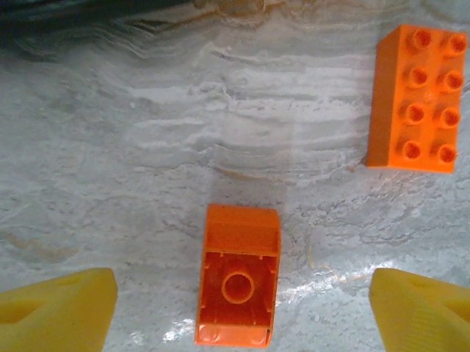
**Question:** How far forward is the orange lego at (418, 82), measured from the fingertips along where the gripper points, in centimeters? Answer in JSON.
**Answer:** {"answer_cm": 6.2}

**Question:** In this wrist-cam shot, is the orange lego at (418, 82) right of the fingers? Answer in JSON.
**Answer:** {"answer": true}

